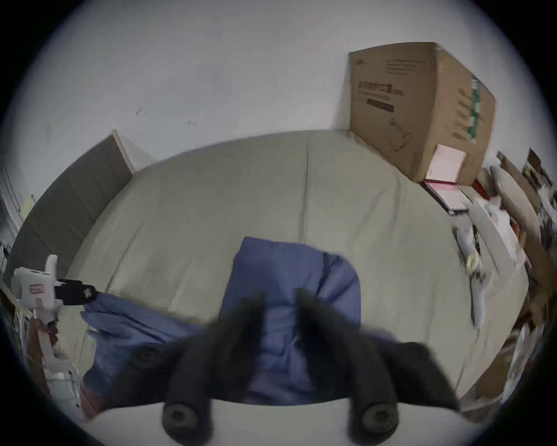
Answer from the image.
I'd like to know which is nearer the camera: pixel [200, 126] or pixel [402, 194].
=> pixel [402, 194]
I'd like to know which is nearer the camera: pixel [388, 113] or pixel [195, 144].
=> pixel [388, 113]
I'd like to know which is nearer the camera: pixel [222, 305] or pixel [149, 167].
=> pixel [222, 305]
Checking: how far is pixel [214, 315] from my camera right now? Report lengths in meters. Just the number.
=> 0.223
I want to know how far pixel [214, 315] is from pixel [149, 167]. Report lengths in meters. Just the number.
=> 1.095
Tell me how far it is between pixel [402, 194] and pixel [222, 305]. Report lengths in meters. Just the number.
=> 0.508
